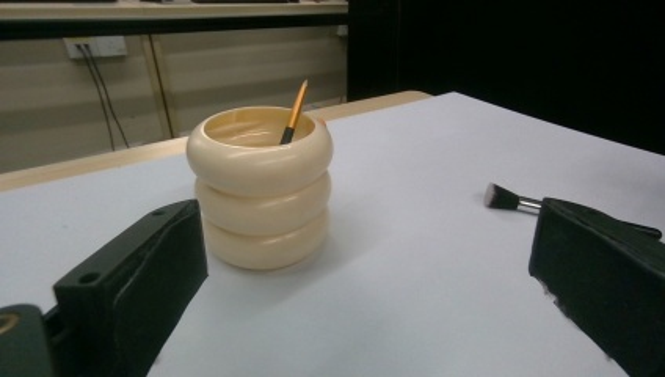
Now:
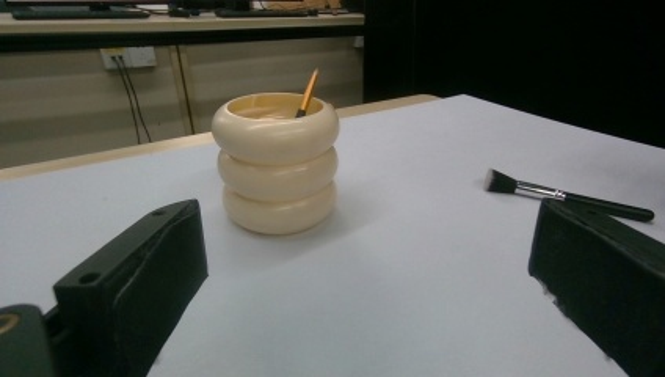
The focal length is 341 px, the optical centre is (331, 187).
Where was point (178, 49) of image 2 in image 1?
[150, 37]
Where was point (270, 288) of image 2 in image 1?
[259, 340]
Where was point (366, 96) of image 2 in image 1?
[350, 92]
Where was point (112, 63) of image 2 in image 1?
[77, 52]
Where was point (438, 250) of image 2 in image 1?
[442, 283]
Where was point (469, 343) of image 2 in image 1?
out of view
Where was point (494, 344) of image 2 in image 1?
out of view
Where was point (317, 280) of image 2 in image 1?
[312, 327]
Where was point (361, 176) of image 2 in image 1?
[354, 192]
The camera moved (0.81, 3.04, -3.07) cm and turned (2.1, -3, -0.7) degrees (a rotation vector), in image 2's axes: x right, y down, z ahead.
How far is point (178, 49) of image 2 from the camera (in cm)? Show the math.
Match in image 1: (150, 37)
Lens distortion: small
Without the rotation = (150, 37) rotated by (-2.1, 3, 0.7) degrees = (176, 53)
Shift in y = 53 - 49 = 4 px, too small to triangulate
Depth by eye: about 134.7 cm
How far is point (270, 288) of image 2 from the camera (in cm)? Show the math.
Match in image 1: (259, 340)
Lens distortion: small
Without the rotation = (259, 340) rotated by (-2.1, 3, 0.7) degrees = (274, 353)
Shift in y = 353 - 288 = 65 px
Pixels from centre = 353 - 187 = 166 px
Depth = (focal length * move down - pixels from centre * move ahead) / shift = (341 * 3.04 - 166 * (-3.07)) / 65 = (1036.64 - (-509.62)) / 65 = 1546.26 / 65 = 23.8 cm
